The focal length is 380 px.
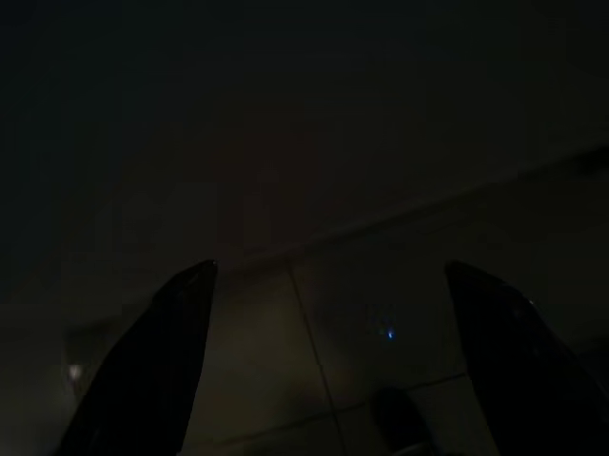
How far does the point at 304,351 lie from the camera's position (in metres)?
0.643

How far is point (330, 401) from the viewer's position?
2.039 feet

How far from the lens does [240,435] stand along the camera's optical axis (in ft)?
2.083

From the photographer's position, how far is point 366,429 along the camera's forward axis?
0.603m

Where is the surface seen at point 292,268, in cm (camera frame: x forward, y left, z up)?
(66.7, 2.0, -6.8)

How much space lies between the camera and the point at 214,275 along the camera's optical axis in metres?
0.110

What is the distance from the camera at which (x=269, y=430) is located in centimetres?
63.0

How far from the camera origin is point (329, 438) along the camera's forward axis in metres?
0.610

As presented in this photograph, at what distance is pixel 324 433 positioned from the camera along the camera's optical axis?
61.2 cm

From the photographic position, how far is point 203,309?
0.325 feet
